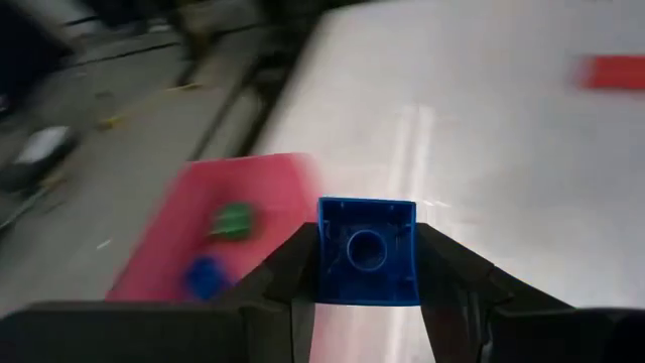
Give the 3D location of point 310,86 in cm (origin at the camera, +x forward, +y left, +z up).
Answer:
(42.3, 1.9, 12.7)

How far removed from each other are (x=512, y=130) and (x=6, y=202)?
3.175m

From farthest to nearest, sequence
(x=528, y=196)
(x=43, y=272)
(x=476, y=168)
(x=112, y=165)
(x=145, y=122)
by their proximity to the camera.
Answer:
(x=145, y=122)
(x=112, y=165)
(x=43, y=272)
(x=476, y=168)
(x=528, y=196)

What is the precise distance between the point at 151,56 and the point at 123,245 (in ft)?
7.299

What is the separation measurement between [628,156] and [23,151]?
11.043 feet

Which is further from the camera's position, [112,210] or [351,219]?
[112,210]

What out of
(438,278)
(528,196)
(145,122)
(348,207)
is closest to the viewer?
(438,278)

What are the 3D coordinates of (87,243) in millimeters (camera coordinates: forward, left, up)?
(1752, 1293, -320)

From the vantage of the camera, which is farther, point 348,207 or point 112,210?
point 112,210

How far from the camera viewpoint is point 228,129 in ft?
6.391

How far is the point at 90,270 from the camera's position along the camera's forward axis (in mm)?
1614

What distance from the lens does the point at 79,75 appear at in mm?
3501

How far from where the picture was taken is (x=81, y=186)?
6.976ft

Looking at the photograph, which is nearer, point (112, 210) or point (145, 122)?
point (112, 210)

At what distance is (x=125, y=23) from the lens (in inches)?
130.24

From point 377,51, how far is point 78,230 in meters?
2.107

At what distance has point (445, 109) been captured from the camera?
1.044 feet

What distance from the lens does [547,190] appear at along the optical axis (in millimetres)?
236

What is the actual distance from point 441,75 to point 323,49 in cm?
19.0

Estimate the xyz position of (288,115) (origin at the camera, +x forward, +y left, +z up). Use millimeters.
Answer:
(400, 45, 85)

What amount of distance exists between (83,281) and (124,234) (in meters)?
0.279

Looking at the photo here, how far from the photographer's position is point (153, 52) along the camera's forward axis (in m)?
3.169

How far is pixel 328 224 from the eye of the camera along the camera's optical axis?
0.333 feet
